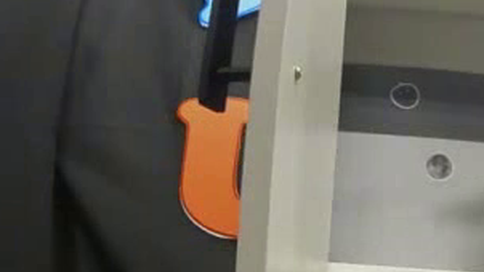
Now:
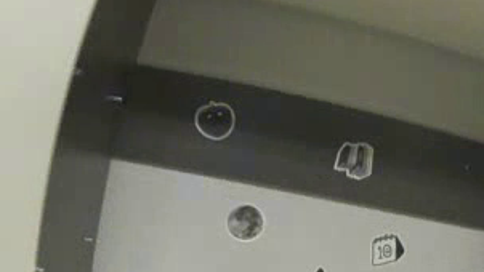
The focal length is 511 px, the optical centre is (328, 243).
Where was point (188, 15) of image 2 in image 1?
[373, 25]
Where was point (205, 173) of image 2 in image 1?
[405, 134]
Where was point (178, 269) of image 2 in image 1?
[394, 207]
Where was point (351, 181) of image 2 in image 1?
out of view
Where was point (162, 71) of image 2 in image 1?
[364, 66]
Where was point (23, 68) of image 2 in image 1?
[328, 29]
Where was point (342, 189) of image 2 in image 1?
out of view
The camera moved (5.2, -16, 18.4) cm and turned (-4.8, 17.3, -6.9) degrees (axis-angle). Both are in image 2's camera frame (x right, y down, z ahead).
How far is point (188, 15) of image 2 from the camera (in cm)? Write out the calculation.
In image 1: (373, 25)
Lens distortion: too large to triangulate
Depth by eye ≈ 51.6 cm
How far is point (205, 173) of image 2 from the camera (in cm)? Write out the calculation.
In image 1: (405, 134)
Lens distortion: too large to triangulate
Depth by eye ≈ 55.3 cm
